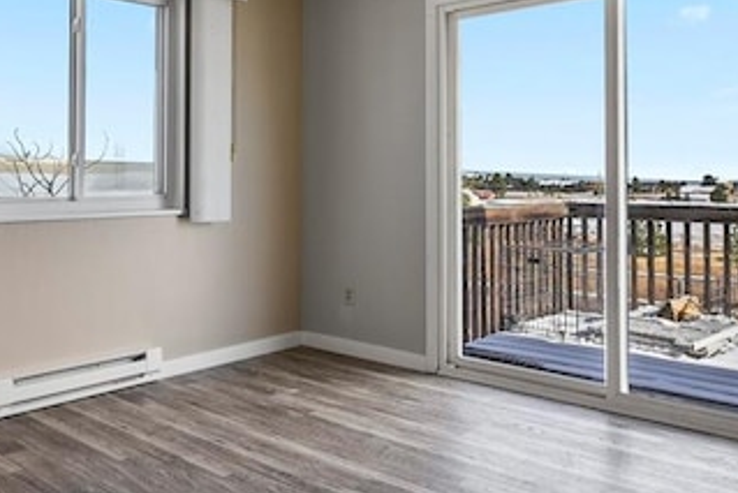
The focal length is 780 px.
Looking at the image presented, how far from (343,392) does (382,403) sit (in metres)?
0.27

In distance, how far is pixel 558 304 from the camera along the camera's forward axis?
14.5 ft

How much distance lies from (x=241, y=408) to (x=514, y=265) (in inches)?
69.4

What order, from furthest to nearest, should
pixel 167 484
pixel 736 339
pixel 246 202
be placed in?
pixel 246 202 → pixel 736 339 → pixel 167 484

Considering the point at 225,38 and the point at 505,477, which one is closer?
the point at 505,477

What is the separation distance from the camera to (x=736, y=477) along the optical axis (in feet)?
10.9

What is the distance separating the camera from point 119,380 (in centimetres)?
408

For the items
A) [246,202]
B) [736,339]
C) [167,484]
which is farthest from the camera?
[246,202]

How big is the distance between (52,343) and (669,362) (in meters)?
3.03

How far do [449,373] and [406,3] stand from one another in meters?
2.19

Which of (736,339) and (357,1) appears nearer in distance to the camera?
(736,339)

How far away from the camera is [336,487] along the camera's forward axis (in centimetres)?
301

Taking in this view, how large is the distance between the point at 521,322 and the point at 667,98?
1476mm

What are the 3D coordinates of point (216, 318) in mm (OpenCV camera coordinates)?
(-937, 433, 4718)

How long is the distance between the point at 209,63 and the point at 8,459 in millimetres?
2383

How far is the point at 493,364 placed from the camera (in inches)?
180

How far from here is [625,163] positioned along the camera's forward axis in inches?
159

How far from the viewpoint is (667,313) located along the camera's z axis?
4.06 meters

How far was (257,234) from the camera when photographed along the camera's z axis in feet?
16.3

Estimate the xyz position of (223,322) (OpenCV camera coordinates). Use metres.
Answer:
(-0.90, 0.46, 4.77)

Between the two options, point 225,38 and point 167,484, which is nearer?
point 167,484

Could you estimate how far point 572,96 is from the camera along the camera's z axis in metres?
4.18

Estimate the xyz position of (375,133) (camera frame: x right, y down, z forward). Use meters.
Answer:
(0.03, -0.71, 4.85)
